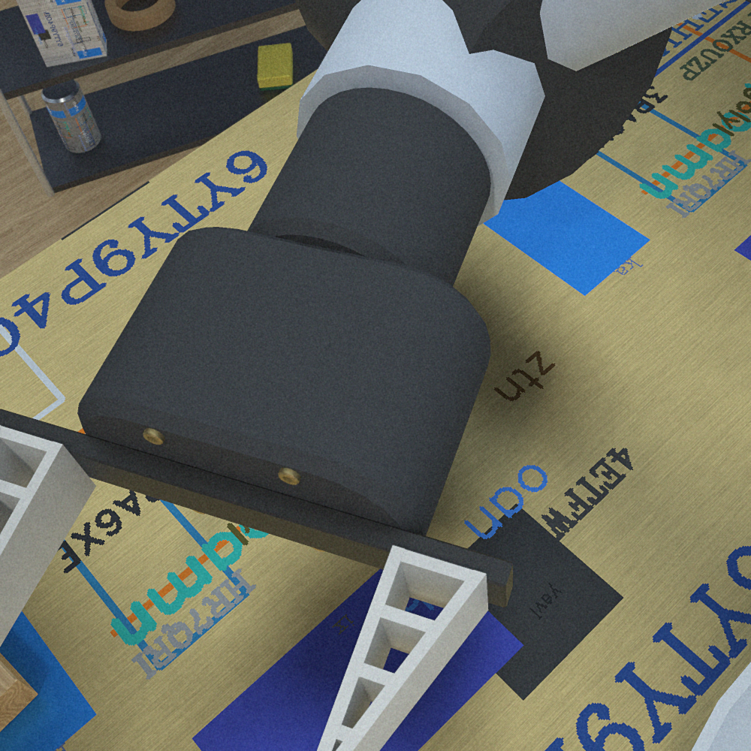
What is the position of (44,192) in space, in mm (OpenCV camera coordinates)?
(-581, -321, 1693)

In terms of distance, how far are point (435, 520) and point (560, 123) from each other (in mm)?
140

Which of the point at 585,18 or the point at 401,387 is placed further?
the point at 585,18

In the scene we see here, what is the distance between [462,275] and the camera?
0.396 metres

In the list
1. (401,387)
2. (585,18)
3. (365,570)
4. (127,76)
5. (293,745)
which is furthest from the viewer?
(127,76)

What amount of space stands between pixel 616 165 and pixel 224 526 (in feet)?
0.755

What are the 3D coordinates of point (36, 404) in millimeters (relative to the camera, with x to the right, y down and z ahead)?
(-134, 11, 380)

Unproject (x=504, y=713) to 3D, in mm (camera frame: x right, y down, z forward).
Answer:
(40, 105, 300)

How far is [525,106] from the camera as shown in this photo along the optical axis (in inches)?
10.92

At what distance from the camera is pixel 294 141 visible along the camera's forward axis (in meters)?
0.449

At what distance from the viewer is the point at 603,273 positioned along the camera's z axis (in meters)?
0.390

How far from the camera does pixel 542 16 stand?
0.267m

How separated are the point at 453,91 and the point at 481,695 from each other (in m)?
0.183

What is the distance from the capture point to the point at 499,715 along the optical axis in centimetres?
30.0

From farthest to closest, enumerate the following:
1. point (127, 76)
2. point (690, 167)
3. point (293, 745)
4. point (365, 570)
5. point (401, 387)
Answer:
point (127, 76)
point (690, 167)
point (365, 570)
point (293, 745)
point (401, 387)

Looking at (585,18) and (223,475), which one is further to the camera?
(585,18)

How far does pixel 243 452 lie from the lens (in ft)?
0.688

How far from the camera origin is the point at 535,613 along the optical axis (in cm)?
31.6

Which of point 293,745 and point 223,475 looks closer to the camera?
point 223,475

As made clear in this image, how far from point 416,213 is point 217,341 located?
0.200 feet

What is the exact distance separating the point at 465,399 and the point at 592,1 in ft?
0.376

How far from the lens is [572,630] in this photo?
0.312 meters

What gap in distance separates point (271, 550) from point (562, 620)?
0.102 m
